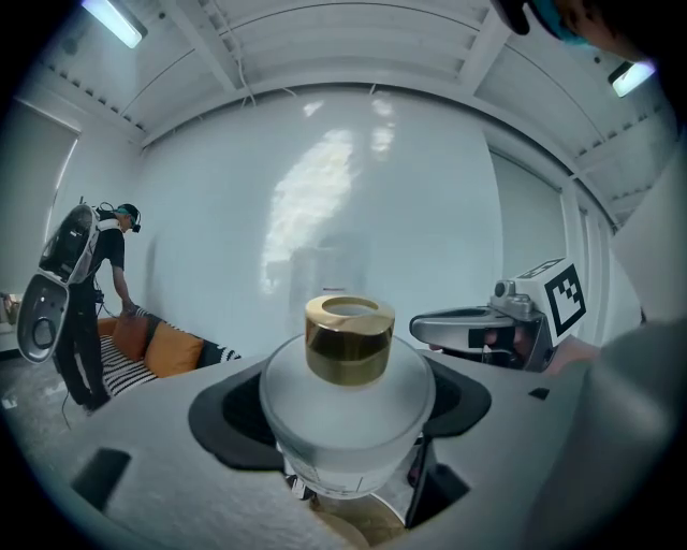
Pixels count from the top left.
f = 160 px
Estimate the distance from the camera to point (441, 208). Give it in inches. Answer: Point (441, 208) is at a depth of 34.2 inches.
Checking: how far is point (376, 162) from my camera right now, in inches? Answer: The depth of point (376, 162) is 35.0 inches.
Does the gap between the lens and point (441, 233) exceed 50 inches? Reply YES or NO. Answer: NO
I want to know how far point (275, 148) is from the camera. Give it in inches. Answer: Point (275, 148) has a depth from the camera of 36.6 inches.
Estimate the true distance between point (441, 233) and point (441, 208). Give it in inches. Answer: distance from point (441, 233) to point (441, 208) is roughly 6.3 inches
